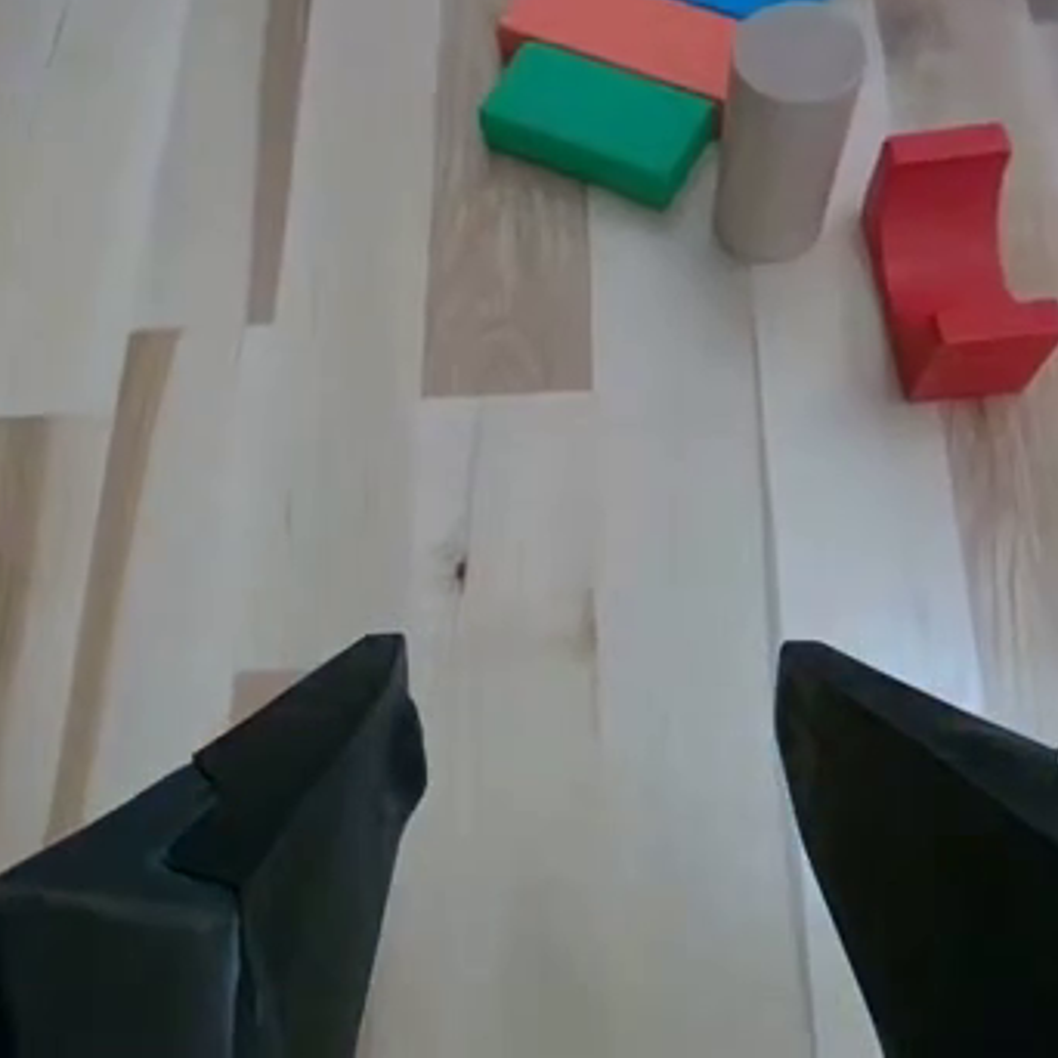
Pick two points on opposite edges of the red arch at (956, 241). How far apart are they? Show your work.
Real size ≈ 6.7 cm
Edges: (931, 131), (992, 393)
Size in pixels = √((992 − 931)² + (393 − 131)²) = 269 px
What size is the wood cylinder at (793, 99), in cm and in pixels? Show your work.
Real size ≈ 6.4 cm
Edges: (770, 262), (807, 4)
Size in pixels = √((807 − 770)² + (262 − 4)²) = 261 px
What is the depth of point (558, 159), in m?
0.286
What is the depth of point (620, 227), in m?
0.284
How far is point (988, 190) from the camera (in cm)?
25.0
